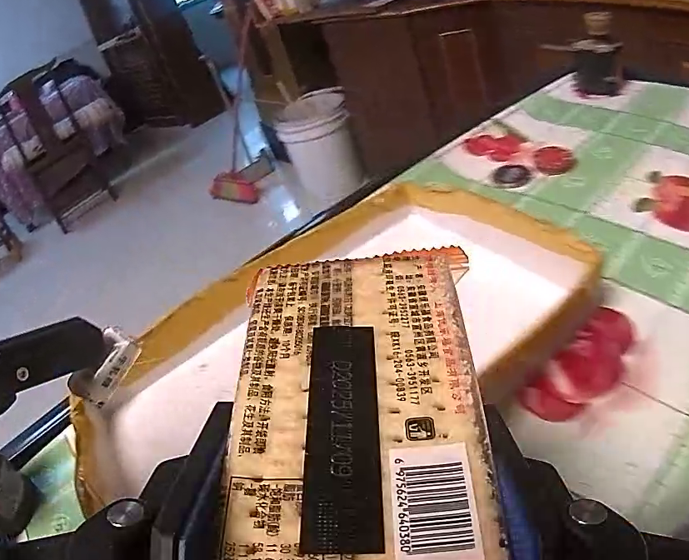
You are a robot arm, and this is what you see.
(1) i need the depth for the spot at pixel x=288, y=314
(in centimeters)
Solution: 13.0 centimeters
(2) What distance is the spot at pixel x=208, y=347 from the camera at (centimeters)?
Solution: 35.4 centimeters
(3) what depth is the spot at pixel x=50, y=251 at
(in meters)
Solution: 2.702 meters
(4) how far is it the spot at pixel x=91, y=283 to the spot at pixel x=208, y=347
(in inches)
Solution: 84.6 inches
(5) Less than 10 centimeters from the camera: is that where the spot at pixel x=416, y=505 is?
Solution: yes
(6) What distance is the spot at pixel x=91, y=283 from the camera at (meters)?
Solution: 2.203 meters
